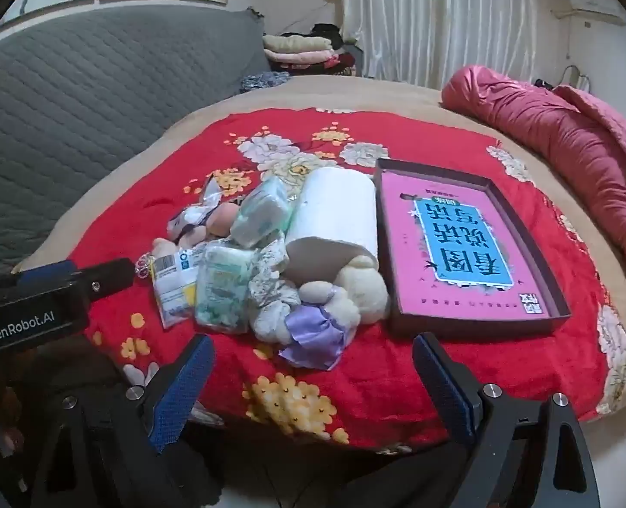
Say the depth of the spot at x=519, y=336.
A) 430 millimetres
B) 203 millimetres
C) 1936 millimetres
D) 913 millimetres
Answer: B
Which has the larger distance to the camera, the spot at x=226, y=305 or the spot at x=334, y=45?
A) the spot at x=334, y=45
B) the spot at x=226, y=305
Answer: A
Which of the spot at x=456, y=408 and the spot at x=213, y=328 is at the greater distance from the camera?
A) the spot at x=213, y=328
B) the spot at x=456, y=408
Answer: A
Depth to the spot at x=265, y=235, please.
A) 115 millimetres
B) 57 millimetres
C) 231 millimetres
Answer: C
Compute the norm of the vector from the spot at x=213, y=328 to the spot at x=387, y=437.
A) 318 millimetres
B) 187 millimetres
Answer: B
